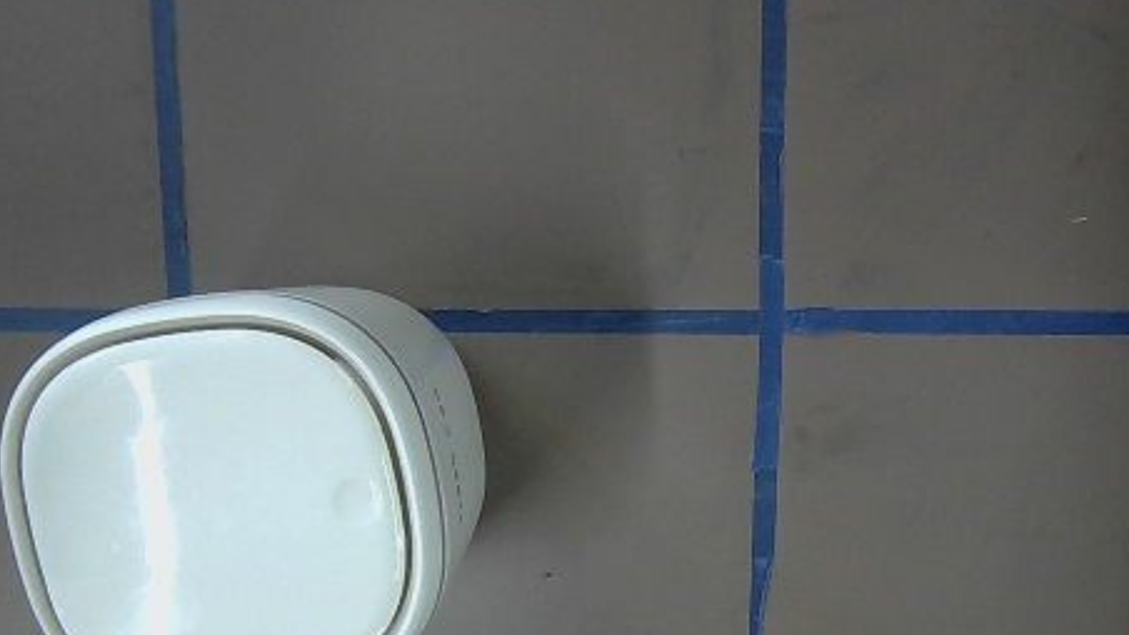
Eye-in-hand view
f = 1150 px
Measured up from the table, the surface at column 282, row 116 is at 0 mm.
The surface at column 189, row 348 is 139 mm above the table.
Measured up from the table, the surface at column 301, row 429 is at 137 mm.
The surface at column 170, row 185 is 0 mm above the table.
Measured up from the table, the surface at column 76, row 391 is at 139 mm.
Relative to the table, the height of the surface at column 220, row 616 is 138 mm.
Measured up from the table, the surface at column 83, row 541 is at 137 mm.
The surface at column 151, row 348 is 139 mm above the table.
